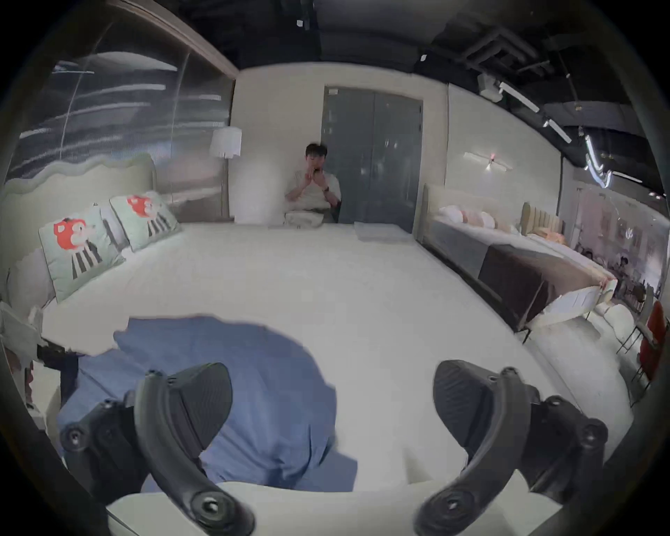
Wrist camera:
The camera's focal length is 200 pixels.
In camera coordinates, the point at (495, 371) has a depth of 25.7 centimetres.
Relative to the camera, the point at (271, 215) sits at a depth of 272.9 centimetres.
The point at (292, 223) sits 108.7 centimetres from the camera.
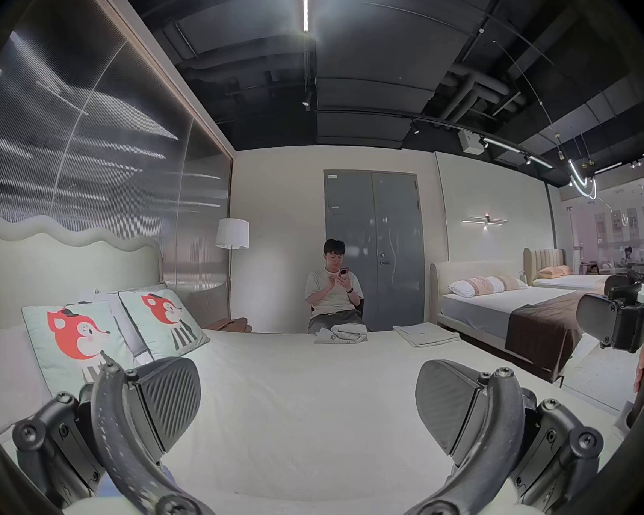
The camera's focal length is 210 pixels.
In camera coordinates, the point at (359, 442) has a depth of 37.9 centimetres.
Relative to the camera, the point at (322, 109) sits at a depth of 217.5 centimetres.
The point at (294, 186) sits 292.1 centimetres from the camera.
